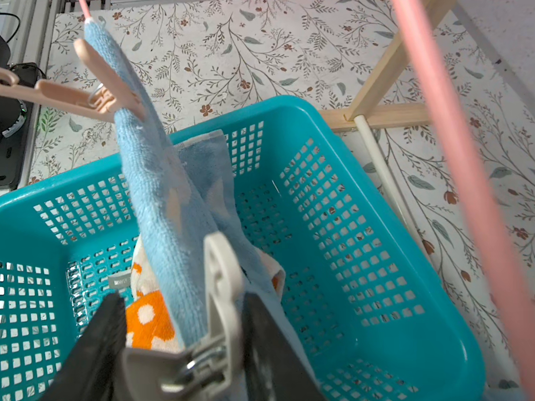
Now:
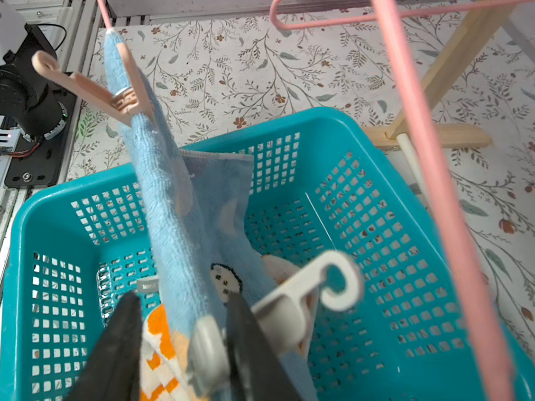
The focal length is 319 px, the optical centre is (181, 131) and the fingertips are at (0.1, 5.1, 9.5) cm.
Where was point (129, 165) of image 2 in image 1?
[98, 162]
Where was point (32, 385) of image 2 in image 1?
[3, 397]
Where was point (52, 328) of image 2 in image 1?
[22, 336]
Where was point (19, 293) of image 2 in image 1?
out of view
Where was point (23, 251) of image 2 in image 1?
out of view
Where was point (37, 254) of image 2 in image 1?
[0, 263]
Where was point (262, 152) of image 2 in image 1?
[228, 142]
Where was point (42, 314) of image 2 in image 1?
[9, 324]
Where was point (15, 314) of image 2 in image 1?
out of view
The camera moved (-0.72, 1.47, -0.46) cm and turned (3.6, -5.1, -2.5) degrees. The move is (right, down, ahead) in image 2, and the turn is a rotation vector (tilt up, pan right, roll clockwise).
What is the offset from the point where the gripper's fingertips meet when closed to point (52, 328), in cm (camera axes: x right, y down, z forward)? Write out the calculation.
Match in image 1: (22, 336)
Lens distortion: small, but non-square pixels can throw off triangulation
Estimated depth: about 28.2 cm
Right of the camera: about -11.4 cm
Down from the camera: about 16.3 cm
Offset = (right, down, depth) - fingertips = (-11.4, 16.3, 28.2) - (0.1, 5.1, 9.5) = (-11.5, 11.2, 18.7) cm
Between the fingers? no
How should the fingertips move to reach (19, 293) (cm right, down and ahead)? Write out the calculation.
Match in image 1: out of view, so can't triangulate
Estimated depth: about 26.4 cm
Right of the camera: about -13.5 cm
Down from the camera: about 12.6 cm
Offset = (right, down, depth) - fingertips = (-13.5, 12.6, 26.4) - (0.1, 5.1, 9.5) = (-13.6, 7.5, 16.9) cm
Between the fingers? no
